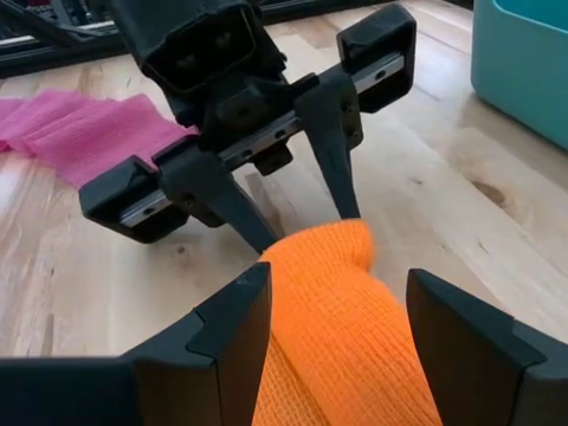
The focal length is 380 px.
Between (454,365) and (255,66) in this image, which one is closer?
(454,365)

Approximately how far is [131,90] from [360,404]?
1.264 ft

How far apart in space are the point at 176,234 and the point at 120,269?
0.118 ft

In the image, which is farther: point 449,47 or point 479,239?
point 449,47

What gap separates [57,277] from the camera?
0.720ft

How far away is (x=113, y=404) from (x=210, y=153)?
15.3 cm

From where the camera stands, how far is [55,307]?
0.668ft

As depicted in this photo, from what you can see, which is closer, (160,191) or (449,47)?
(160,191)

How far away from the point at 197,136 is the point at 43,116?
234 millimetres

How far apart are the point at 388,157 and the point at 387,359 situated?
17.0cm

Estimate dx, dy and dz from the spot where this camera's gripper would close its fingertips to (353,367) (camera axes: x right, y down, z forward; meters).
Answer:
(0.006, 0.032, 0.017)

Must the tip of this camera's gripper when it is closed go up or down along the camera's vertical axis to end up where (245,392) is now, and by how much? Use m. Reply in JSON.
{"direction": "down", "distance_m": 0.018}

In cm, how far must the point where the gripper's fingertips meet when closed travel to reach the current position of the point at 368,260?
5.6

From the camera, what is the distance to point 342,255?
0.154m

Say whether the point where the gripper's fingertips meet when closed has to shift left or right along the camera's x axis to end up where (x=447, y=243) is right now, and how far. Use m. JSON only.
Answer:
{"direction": "right", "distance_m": 0.071}

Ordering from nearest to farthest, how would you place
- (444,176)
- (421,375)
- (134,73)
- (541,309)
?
(421,375) < (541,309) < (444,176) < (134,73)

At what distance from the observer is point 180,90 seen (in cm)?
17.9

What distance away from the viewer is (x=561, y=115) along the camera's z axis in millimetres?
231

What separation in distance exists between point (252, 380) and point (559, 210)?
0.685ft

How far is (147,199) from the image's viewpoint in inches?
7.98

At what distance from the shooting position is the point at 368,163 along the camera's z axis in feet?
0.861

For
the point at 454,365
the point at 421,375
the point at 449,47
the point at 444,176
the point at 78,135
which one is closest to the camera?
the point at 454,365

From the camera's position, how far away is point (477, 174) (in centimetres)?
24.0

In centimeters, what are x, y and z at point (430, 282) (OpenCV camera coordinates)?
(3.6, 1.7, 9.2)

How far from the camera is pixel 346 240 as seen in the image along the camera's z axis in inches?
6.22

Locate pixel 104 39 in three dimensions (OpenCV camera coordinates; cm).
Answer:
(-21.8, -21.2, 48.0)

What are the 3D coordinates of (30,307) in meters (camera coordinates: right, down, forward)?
(-0.132, 0.049, 0.206)
